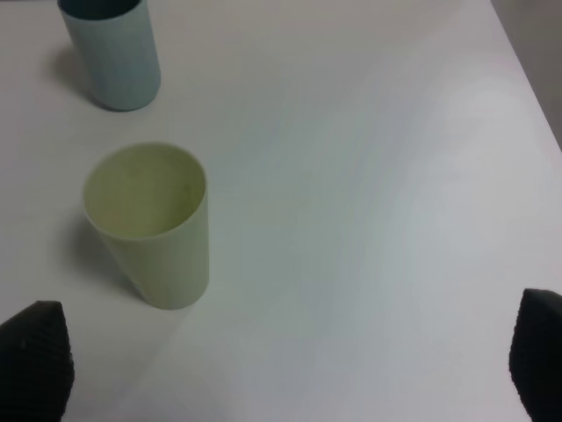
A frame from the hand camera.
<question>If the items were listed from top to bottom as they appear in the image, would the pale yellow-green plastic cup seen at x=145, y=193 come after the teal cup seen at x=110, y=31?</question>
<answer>yes</answer>
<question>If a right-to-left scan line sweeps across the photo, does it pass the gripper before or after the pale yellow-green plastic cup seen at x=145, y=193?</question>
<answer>before</answer>
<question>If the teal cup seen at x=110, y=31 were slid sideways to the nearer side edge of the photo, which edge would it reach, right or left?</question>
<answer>left</answer>
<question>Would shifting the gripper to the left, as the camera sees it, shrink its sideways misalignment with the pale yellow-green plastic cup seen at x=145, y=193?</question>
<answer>yes</answer>
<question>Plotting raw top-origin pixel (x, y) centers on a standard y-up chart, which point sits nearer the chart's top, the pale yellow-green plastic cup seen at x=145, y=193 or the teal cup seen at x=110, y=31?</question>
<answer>the pale yellow-green plastic cup</answer>
